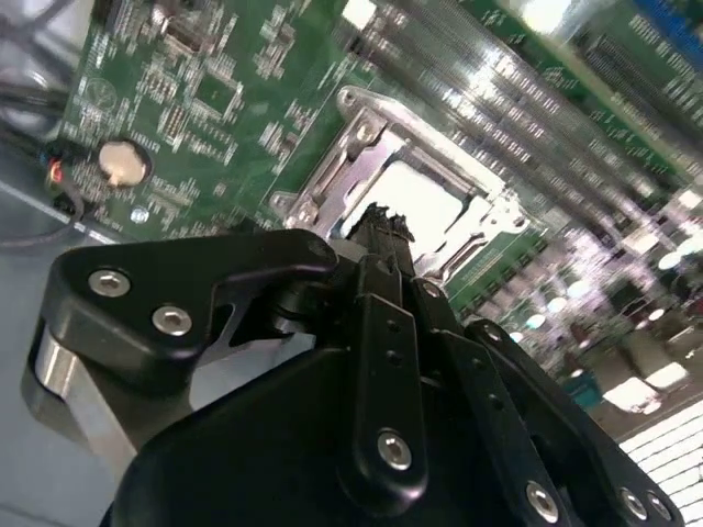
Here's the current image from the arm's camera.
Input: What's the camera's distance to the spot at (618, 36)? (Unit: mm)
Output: 155 mm.
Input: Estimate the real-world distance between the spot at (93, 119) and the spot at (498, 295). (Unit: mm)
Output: 202 mm.
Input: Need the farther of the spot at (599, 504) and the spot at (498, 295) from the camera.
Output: The spot at (498, 295).
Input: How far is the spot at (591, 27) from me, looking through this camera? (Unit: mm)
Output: 154 mm.
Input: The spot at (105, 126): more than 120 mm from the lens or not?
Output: Yes.
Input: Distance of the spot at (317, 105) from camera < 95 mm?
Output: No.
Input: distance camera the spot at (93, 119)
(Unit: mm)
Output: 184 mm.
